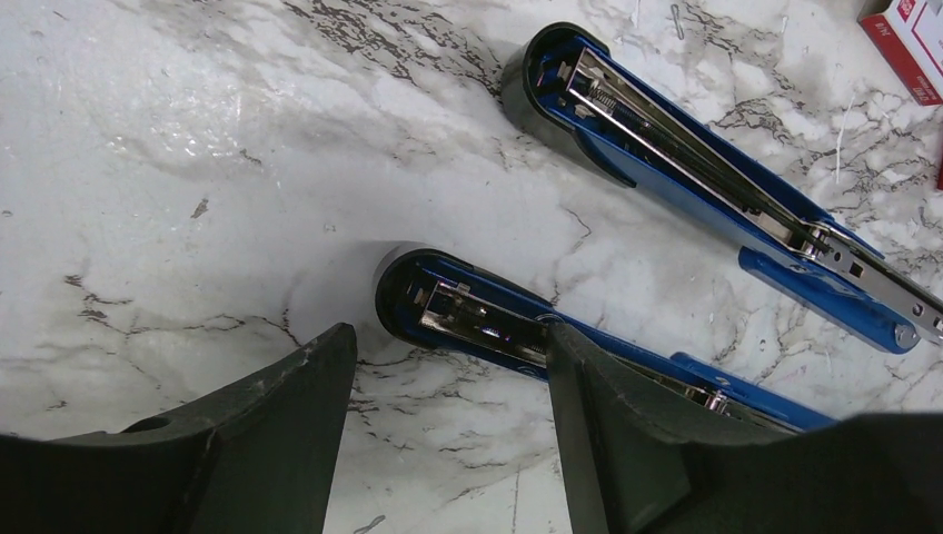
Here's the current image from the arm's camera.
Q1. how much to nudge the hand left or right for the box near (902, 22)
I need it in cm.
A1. Should be 19.1 centimeters right.

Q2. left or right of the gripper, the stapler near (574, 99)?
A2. That's right.

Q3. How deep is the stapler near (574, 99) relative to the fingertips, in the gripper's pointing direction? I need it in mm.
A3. It's 42 millimeters.

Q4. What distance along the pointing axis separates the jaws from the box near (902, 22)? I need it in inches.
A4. About 5.1 inches, forward only.

